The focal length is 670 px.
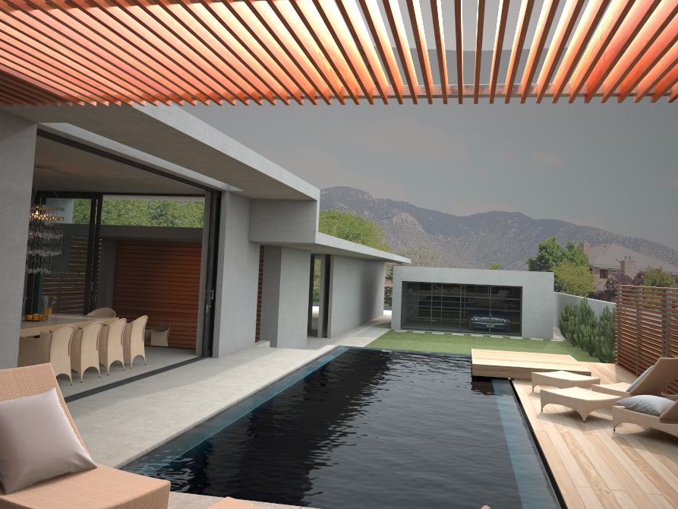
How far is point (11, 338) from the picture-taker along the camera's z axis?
23.2 ft

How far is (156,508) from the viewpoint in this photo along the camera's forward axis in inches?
147

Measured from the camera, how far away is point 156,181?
1226 cm

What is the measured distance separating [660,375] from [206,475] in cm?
649

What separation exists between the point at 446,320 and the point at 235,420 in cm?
2223

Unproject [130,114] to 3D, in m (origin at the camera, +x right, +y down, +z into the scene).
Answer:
(-2.09, -1.41, 6.65)

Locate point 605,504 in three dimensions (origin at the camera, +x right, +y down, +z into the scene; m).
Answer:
(2.16, 2.02, 5.62)

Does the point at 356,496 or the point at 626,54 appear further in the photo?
the point at 356,496

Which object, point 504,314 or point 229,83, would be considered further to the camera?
point 504,314

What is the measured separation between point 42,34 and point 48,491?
2523 mm

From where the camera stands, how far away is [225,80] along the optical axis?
4.74m

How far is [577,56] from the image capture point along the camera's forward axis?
3790 millimetres

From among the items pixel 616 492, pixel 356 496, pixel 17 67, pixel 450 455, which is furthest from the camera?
pixel 450 455

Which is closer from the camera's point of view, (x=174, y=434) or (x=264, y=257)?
(x=174, y=434)

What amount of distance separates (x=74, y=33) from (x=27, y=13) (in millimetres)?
413

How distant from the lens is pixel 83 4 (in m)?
3.34

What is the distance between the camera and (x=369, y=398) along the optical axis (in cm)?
975

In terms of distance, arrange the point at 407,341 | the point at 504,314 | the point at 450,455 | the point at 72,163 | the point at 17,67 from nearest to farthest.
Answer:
1. the point at 17,67
2. the point at 450,455
3. the point at 72,163
4. the point at 407,341
5. the point at 504,314

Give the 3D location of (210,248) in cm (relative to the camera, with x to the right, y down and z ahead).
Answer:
(-250, -11, 1307)

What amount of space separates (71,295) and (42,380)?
11113 mm

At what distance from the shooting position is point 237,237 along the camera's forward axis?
13.9 meters

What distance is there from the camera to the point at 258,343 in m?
16.0

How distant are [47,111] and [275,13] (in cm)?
427
